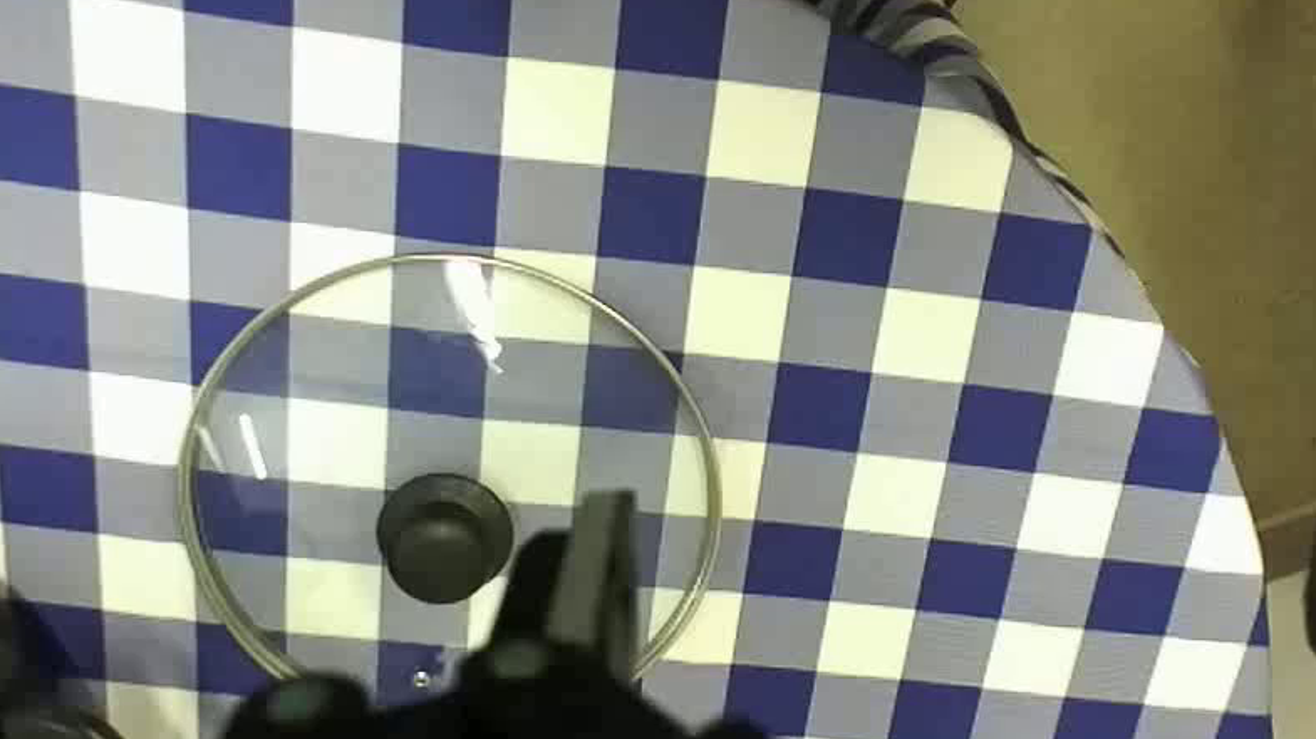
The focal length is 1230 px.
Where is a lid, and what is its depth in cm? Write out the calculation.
Pixel: (441, 394)
Edges: (179, 508), (709, 437)
Apparent size = √((709 − 179)² + (508 − 437)²) = 535 px
Physical size ≈ 24.6 cm
Distance from the camera = focal length × physical size ÷ apparent size = 1230 × 24.6 ÷ 535 = 56.6 cm
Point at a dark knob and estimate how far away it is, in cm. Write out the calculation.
Pixel: (441, 516)
Edges: (391, 575), (494, 494)
Apparent size = √((494 − 391)² + (575 − 494)²) = 131 px
Physical size ≈ 5.5 cm
Distance from the camera = focal length × physical size ÷ apparent size = 1230 × 5.5 ÷ 131 = 51.6 cm
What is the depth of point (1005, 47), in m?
1.361
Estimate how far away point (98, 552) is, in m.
0.578
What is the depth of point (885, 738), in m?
0.631
